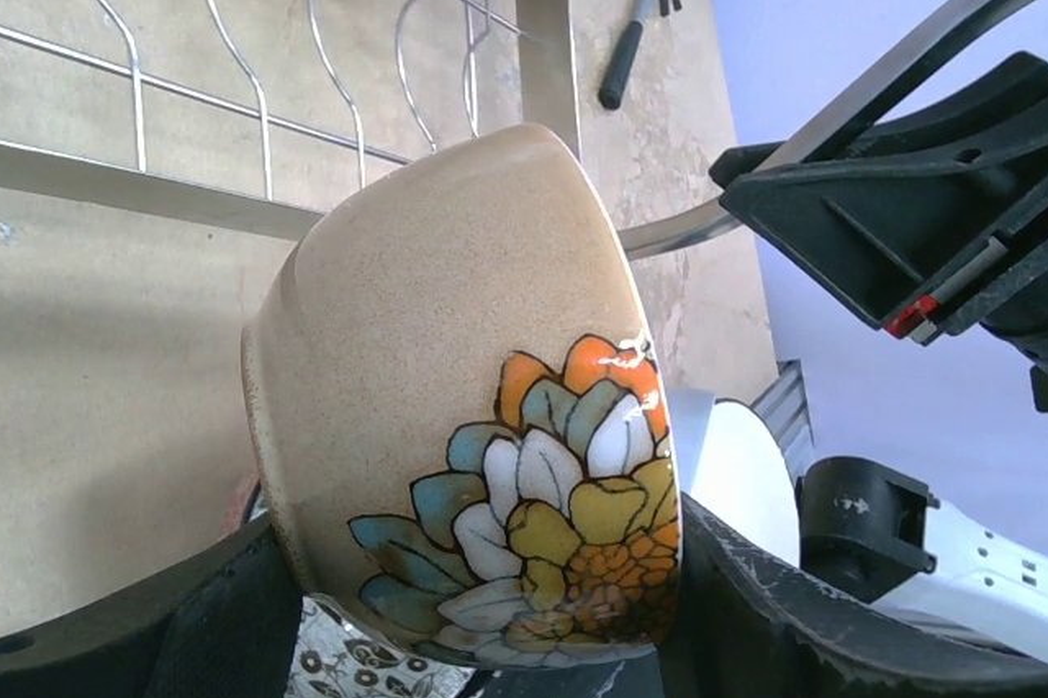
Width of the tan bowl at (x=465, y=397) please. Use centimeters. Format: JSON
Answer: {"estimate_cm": 6.3}
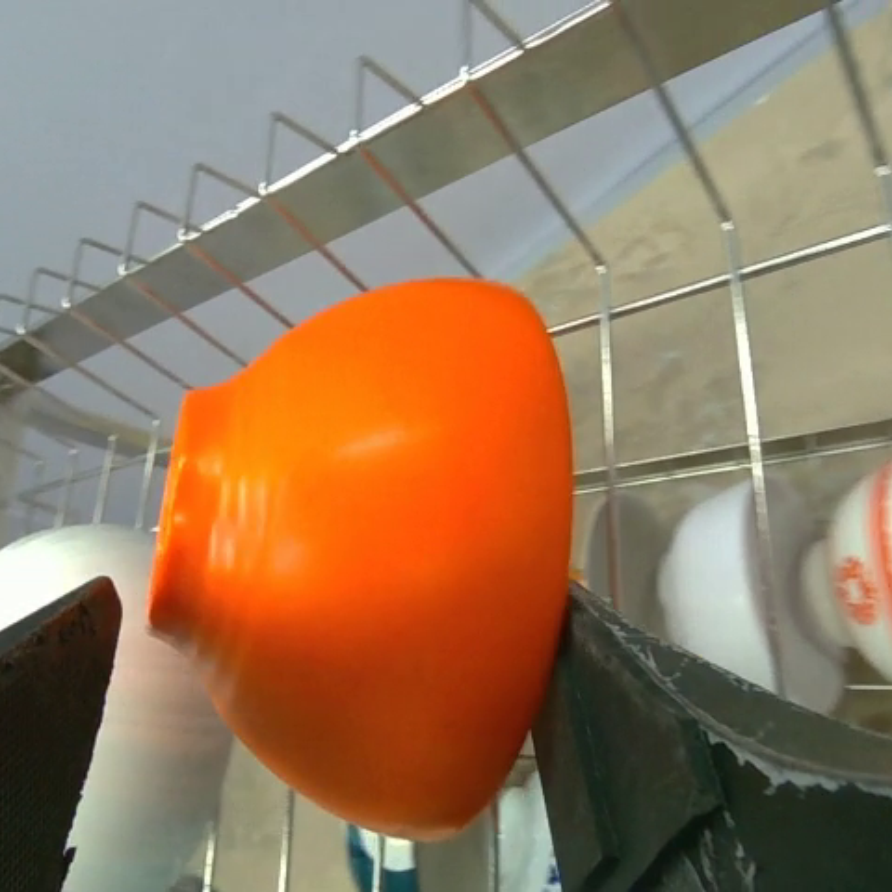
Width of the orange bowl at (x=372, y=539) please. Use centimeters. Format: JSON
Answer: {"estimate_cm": 6.6}
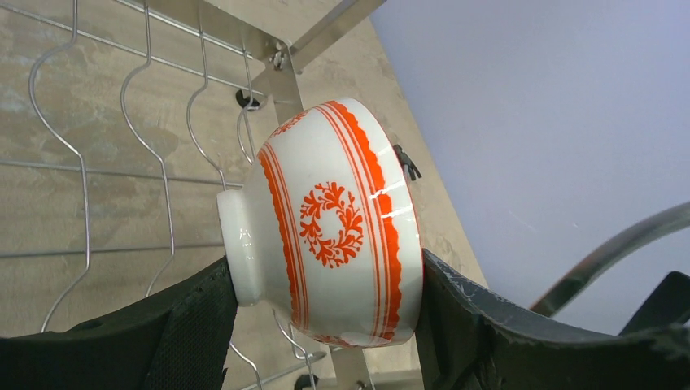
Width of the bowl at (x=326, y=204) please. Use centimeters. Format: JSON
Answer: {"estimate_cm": 6.4}
